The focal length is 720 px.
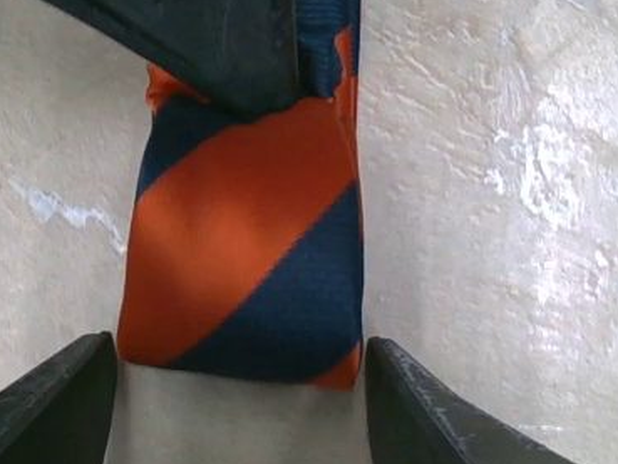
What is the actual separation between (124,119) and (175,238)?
5.1 cm

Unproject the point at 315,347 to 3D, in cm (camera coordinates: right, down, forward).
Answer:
(0.1, 1.9, 12.2)

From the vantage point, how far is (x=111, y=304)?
6.08 inches

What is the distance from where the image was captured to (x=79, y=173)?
15.7cm

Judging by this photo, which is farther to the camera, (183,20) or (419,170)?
(419,170)

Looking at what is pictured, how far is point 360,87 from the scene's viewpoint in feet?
0.527

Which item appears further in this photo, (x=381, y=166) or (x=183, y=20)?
(x=381, y=166)

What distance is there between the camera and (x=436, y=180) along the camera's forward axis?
15.9cm

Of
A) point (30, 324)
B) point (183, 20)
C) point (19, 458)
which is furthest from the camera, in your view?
point (30, 324)

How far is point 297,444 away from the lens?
0.501ft

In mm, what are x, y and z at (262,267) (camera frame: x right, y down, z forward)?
(-8, 6, 119)

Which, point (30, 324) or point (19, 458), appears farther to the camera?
point (30, 324)

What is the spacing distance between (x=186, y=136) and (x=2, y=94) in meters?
0.059

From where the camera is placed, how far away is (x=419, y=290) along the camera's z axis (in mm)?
157

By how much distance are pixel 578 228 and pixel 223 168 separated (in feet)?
0.268

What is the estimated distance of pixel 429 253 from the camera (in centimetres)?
15.8

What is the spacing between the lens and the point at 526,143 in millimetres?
161

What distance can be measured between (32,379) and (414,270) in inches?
3.20

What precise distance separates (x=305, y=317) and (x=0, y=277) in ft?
0.247

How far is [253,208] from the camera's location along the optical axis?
0.395 ft

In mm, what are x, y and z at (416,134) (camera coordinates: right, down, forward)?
(23, -21, 160)

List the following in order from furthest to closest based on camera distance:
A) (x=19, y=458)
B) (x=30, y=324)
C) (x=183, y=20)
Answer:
(x=30, y=324), (x=183, y=20), (x=19, y=458)

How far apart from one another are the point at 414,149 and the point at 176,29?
6.4 cm
